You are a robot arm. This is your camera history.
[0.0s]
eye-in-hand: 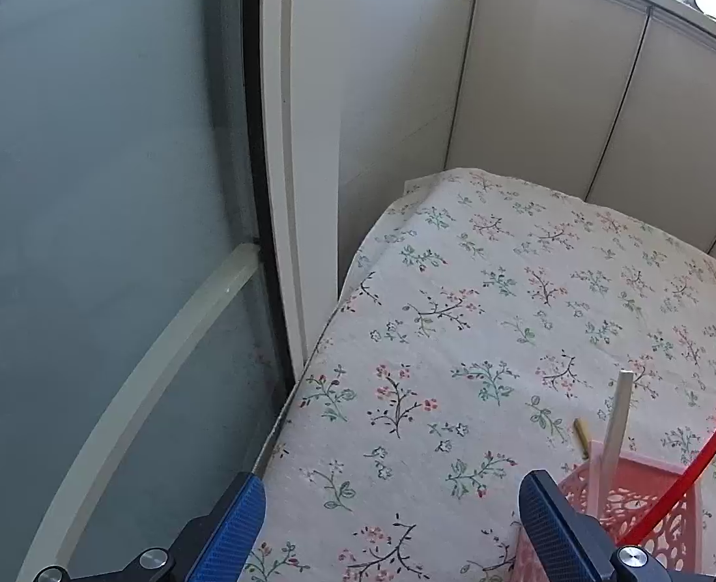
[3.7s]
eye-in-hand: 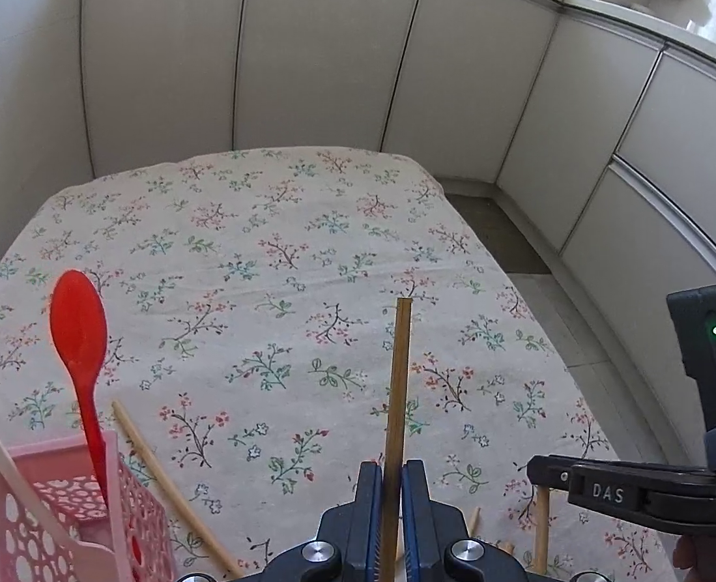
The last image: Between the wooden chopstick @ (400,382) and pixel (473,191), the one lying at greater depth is pixel (473,191).
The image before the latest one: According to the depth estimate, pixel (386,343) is 32.1 cm from the camera.
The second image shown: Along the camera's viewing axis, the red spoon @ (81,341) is 13.4 cm out.
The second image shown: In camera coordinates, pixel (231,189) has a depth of 50.2 cm.
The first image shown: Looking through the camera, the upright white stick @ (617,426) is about 14.8 cm away.
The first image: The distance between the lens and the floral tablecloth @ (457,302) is 36.9 cm.
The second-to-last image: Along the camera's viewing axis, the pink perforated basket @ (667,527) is 13.9 cm out.
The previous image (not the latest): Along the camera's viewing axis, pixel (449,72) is 83.4 cm out.
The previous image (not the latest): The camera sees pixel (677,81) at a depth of 63.3 cm.
